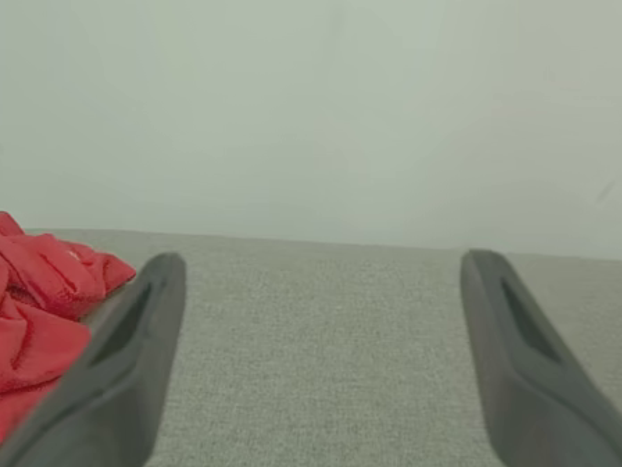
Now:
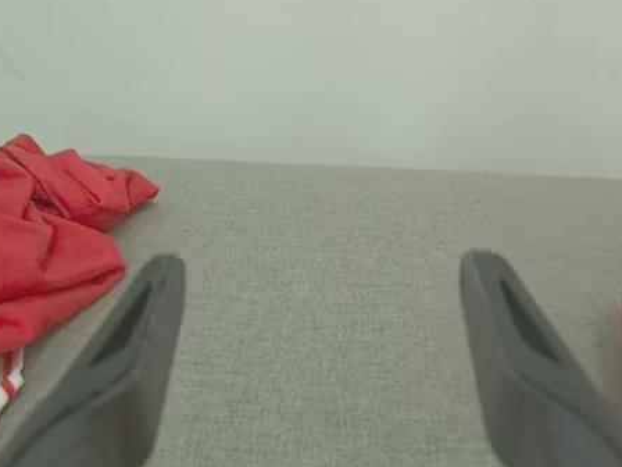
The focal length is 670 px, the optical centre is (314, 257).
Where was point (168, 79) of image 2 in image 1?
[149, 152]
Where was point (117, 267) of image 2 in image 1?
hidden
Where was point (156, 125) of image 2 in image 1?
[135, 196]
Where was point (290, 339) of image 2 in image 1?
[265, 440]
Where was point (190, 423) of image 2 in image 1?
out of view
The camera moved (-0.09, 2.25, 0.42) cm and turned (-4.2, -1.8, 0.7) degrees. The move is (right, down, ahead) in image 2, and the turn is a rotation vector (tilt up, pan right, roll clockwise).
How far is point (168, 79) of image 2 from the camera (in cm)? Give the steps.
Match in image 1: (149, 152)
Lens distortion: small
With the camera's turn undone = (149, 152) rotated by (4.2, 1.8, -0.7) degrees = (167, 104)
Shift in y = 104 - 79 = 25 px
Pixels from centre = 104 - 257 = -153 px
Depth = (focal length * move down - pixels from centre * move ahead) / shift = (670 * 2.25 - (-153) * 0.42) / 25 = (1507.5 - (-64.26)) / 25 = 1571.76 / 25 = 62.9 cm
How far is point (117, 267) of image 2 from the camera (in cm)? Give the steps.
Match in image 1: hidden, so can't triangulate
Depth: about 33.0 cm
